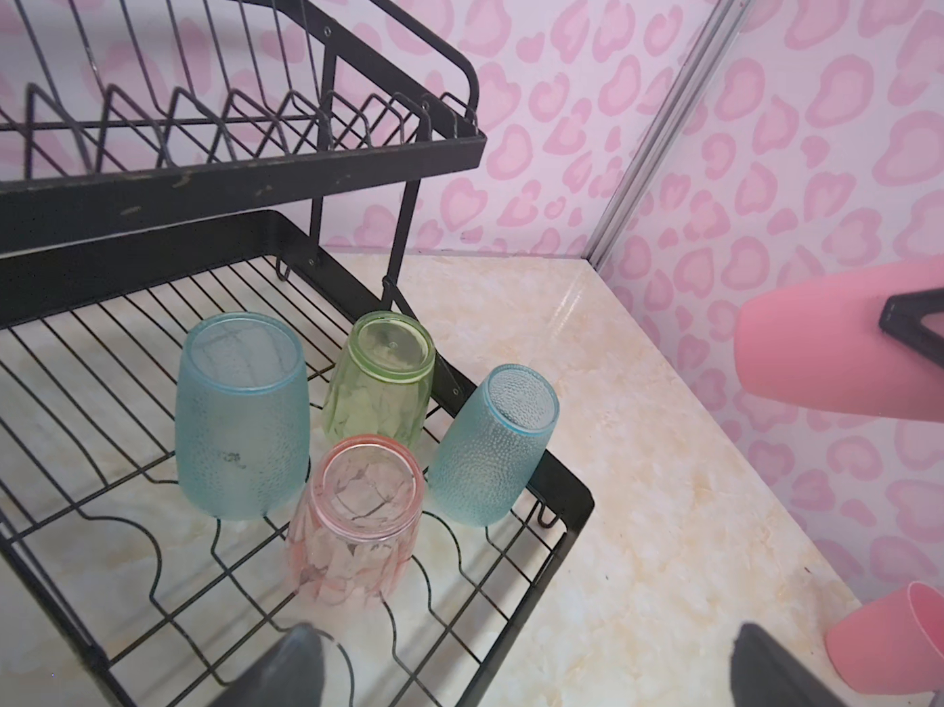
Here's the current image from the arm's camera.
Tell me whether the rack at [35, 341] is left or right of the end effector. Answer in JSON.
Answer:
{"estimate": "left"}
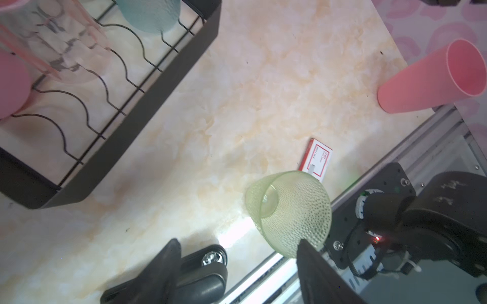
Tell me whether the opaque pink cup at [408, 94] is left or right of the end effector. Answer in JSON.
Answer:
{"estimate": "right"}
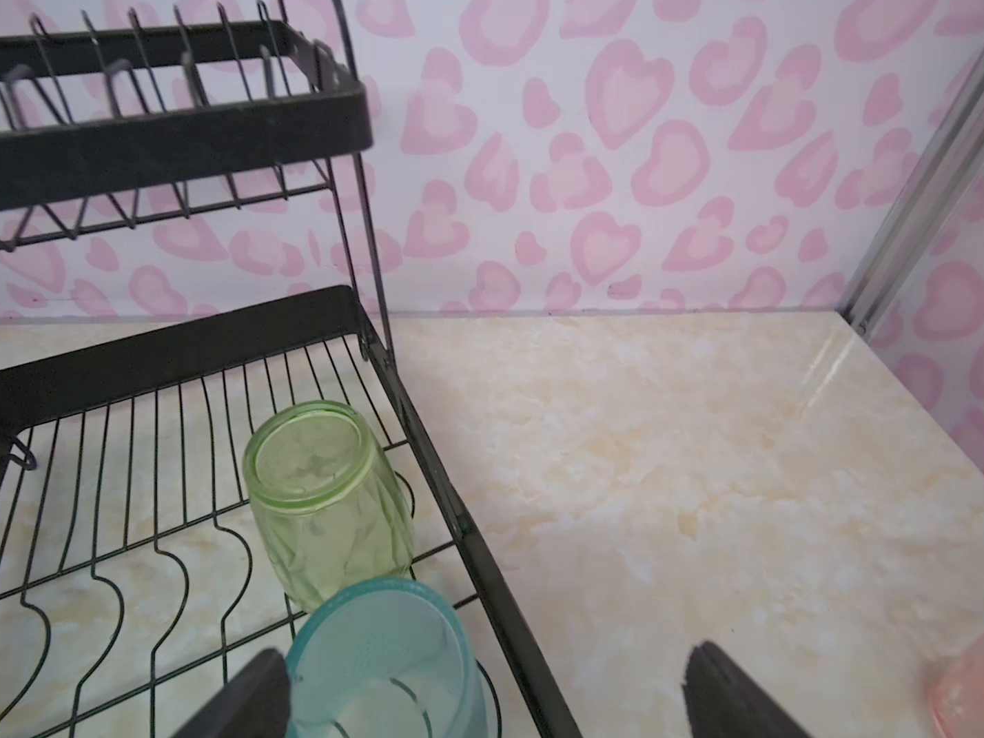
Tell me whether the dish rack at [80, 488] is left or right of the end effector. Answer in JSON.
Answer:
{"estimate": "left"}
